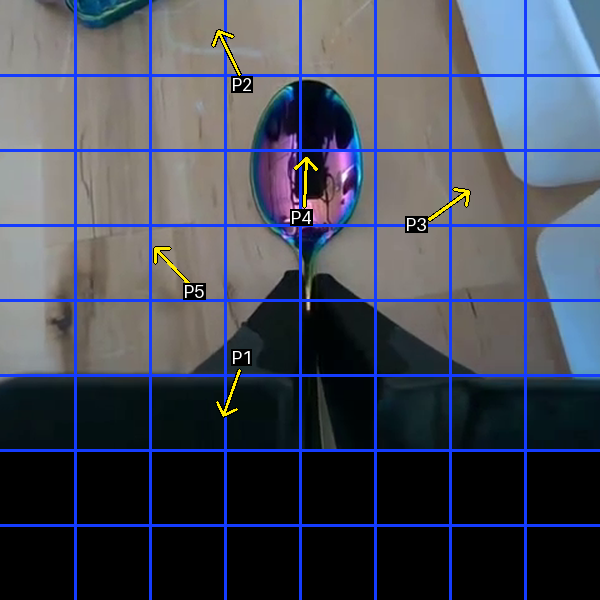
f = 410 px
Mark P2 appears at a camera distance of 12 cm.
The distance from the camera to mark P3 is 12 cm.
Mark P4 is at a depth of 11 cm.
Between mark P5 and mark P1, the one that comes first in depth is mark P1.
